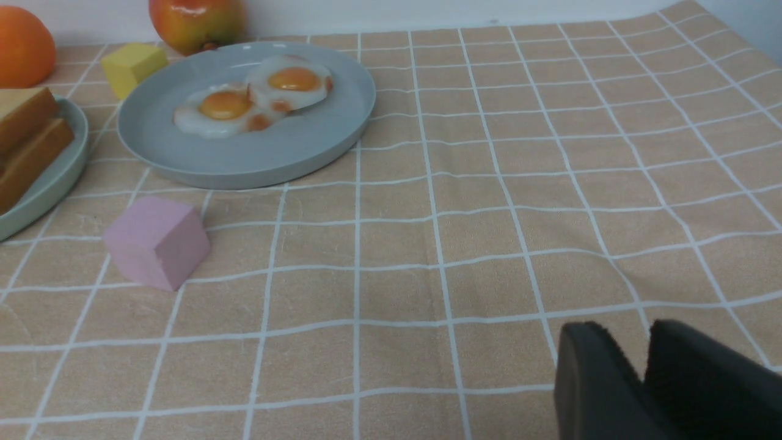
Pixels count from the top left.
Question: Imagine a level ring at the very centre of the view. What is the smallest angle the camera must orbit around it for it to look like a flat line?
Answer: Roughly 42°.

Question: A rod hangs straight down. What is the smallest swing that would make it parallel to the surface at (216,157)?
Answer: Roughly 88°.

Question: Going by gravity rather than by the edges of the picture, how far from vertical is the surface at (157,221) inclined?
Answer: Roughly 89°.

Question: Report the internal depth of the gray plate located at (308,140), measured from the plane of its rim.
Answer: Roughly 1.8 cm.

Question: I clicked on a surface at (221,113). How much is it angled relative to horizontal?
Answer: Roughly 15°.

